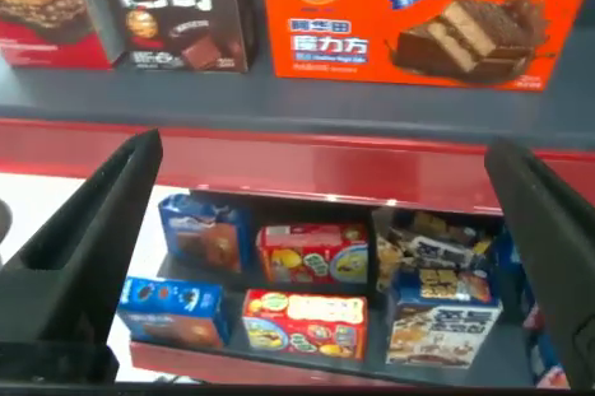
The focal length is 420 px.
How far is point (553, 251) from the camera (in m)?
0.09
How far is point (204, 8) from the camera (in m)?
0.26
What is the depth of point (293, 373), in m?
0.53
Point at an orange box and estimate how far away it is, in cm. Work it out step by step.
Pixel: (431, 12)
Edges: (268, 14), (575, 14)
Span in pixels = 575 − 268 = 307 px
Real span ≈ 17.1 cm
Depth = focal length × real span / span in pixels = 420 × 17.1 / 307 = 23.4 cm
